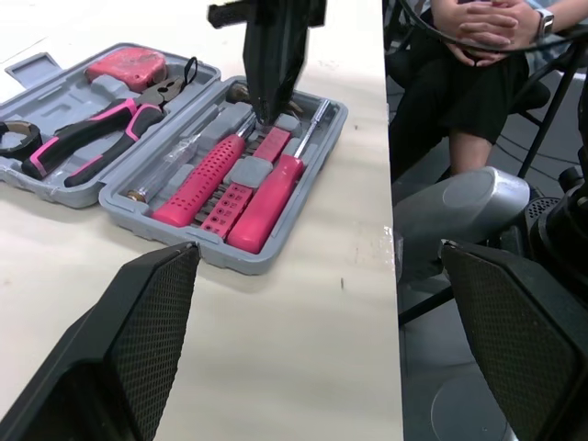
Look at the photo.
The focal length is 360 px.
Prompt: Identify whichever of the spot at (514, 192) and the spot at (78, 241) lies farther from the camera.
Response: spot at (514, 192)

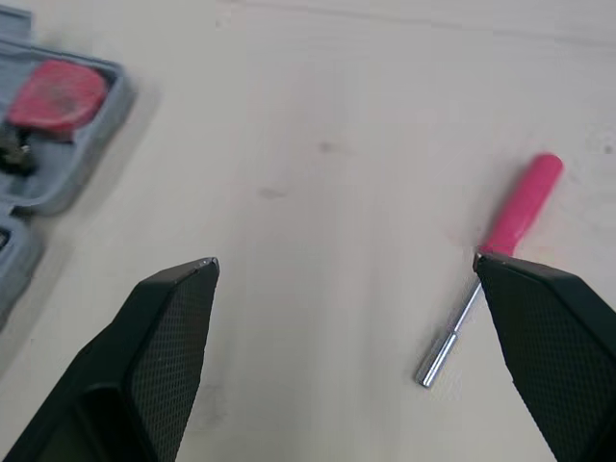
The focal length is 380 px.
Prompt: Identify whichever of the spot at (552, 354) and the spot at (65, 187) lies farther from the camera.
Response: spot at (65, 187)

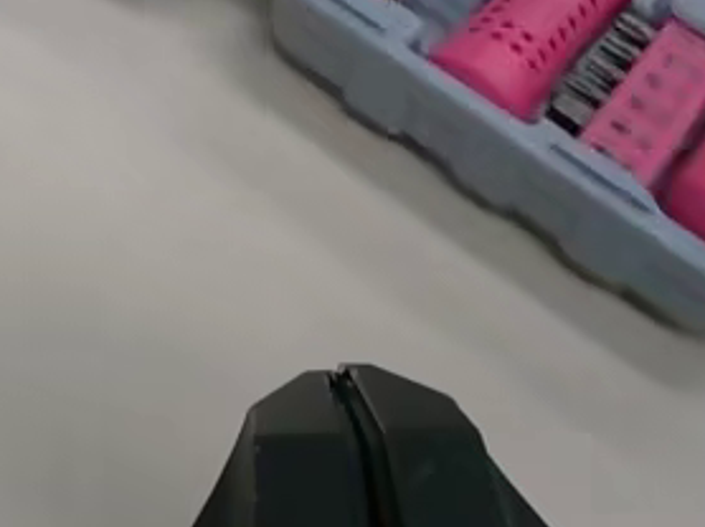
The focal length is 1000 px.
Prompt: Identify whichever of the spot at (358, 181) and the spot at (419, 388) lies farther from the camera.
Response: spot at (358, 181)

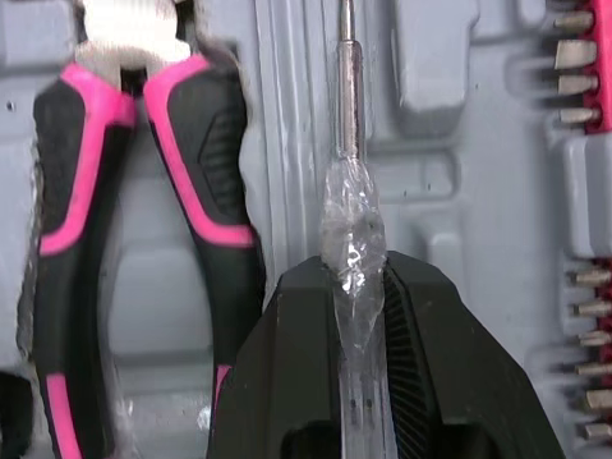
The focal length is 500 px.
Prompt: Identify whichever of the spot at (376, 284) and the spot at (169, 154) lies farther from the camera.
Response: spot at (169, 154)

